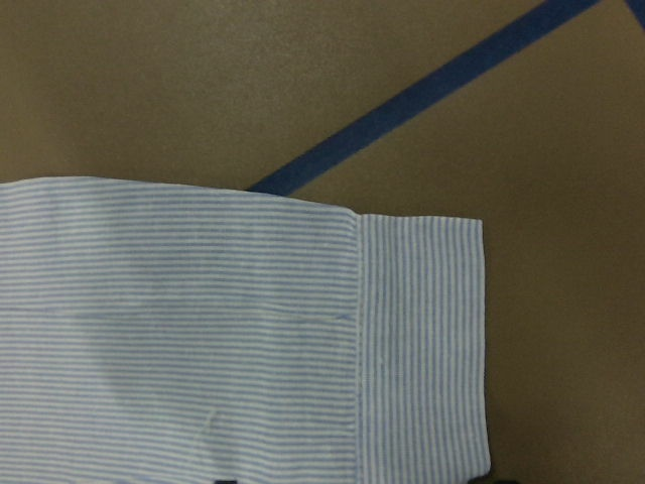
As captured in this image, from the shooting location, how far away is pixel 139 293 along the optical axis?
0.17 m

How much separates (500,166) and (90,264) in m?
0.15

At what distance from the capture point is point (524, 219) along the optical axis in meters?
0.16

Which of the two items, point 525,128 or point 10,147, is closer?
point 525,128

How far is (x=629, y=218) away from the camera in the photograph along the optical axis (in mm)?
156

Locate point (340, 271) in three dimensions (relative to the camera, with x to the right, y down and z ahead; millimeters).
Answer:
(6, 11, 164)

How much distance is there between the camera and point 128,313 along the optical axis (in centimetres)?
17.4

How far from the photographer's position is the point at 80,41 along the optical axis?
183 mm

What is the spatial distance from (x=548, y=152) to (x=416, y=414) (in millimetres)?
100

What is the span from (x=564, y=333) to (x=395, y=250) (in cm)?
6.3

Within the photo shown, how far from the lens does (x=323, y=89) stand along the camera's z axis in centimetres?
17.0

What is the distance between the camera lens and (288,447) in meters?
0.16

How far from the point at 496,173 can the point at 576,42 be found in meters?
0.05

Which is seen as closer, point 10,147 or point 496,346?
point 496,346

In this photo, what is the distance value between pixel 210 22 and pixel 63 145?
0.07m

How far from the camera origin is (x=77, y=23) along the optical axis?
0.601 ft

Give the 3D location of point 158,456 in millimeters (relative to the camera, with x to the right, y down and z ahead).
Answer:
(-60, 79, 170)

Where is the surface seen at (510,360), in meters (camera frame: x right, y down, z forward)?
(0.064, 0.041, 0.160)

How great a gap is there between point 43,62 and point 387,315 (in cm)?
16.7

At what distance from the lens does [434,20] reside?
0.17 m
